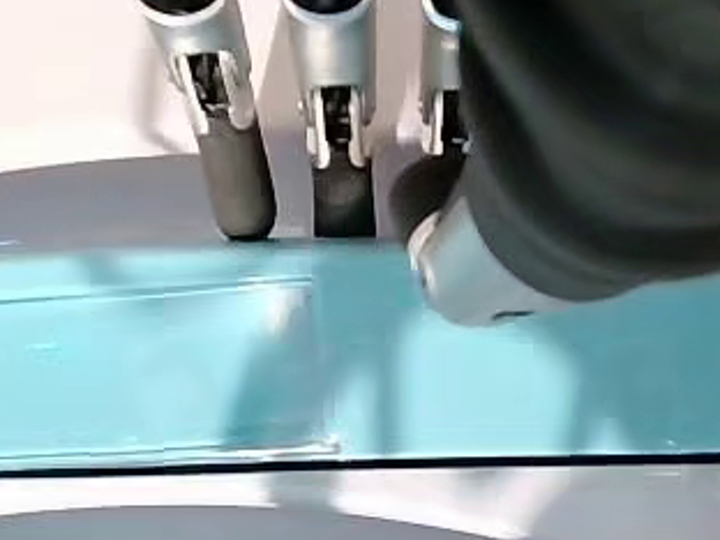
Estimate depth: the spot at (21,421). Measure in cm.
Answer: 11.9 centimetres
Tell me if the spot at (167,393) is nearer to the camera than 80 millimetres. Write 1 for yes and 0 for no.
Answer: 0
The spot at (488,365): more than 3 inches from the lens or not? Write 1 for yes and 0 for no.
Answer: 1
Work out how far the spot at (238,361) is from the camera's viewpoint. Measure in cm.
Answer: 11.2 centimetres
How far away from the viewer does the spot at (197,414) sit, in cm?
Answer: 11.3 centimetres
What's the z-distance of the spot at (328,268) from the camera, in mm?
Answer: 110 millimetres
